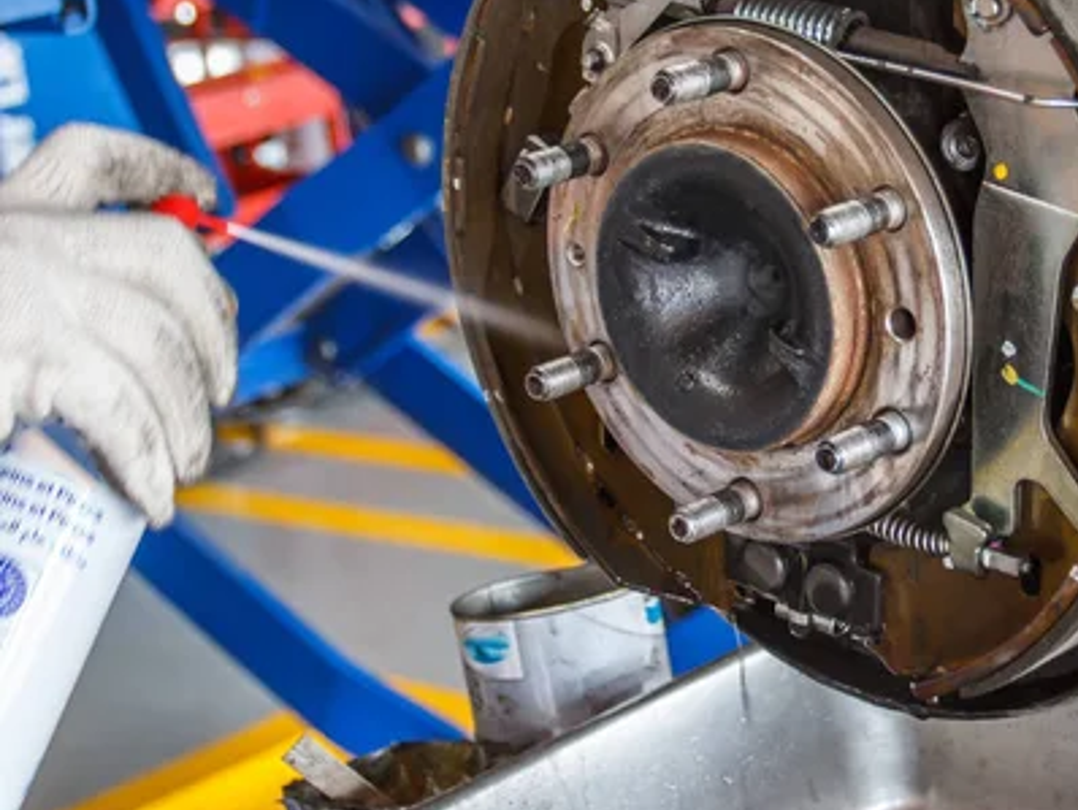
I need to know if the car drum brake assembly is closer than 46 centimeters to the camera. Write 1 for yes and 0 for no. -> 0
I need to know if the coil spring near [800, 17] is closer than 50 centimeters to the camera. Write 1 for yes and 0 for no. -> 0
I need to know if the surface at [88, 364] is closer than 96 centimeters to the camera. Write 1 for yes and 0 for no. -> 0
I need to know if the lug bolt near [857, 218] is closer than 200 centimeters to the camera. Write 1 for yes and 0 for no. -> 1
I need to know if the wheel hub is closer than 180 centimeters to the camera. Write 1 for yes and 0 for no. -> 1
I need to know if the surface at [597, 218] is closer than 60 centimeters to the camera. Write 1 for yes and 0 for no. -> 0
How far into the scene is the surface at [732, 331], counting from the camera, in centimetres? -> 111.4 centimeters
